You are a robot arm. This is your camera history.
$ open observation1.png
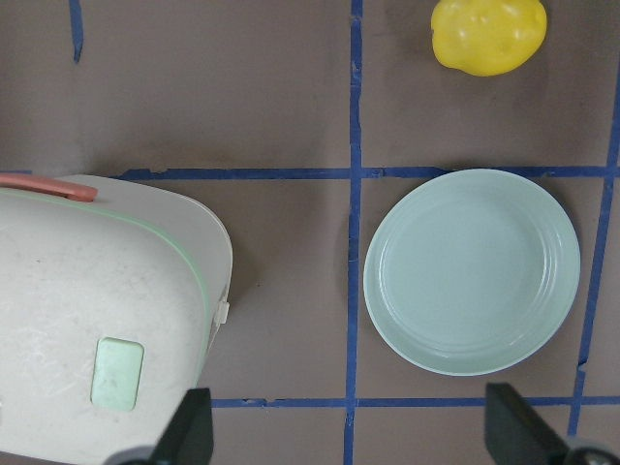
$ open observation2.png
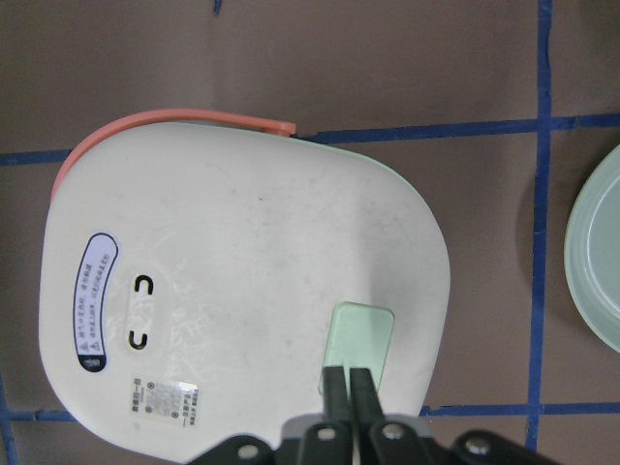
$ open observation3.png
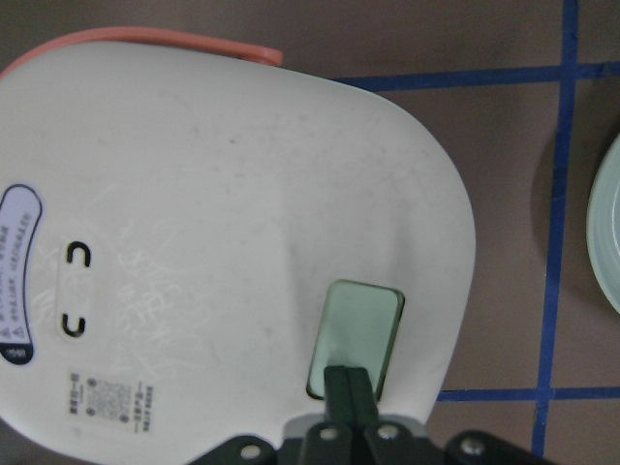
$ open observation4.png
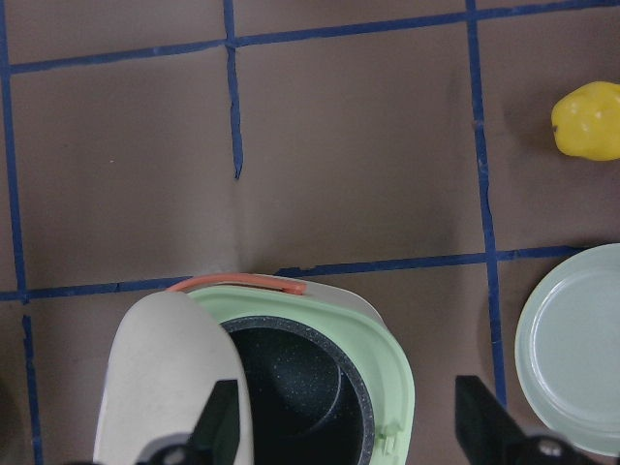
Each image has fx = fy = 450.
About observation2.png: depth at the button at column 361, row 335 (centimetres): 18.9
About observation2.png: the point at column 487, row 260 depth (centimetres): 36.6
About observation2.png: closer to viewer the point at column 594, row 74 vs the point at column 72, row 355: point at column 72, row 355
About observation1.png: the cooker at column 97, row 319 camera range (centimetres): 25.1
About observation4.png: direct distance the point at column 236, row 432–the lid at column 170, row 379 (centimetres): 11.2
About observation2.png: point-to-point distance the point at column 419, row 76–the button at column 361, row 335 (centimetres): 23.4
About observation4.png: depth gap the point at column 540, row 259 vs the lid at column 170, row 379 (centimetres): 20.2
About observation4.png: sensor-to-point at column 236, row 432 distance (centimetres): 14.6
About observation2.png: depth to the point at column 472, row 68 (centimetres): 34.2
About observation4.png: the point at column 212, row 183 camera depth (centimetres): 46.6
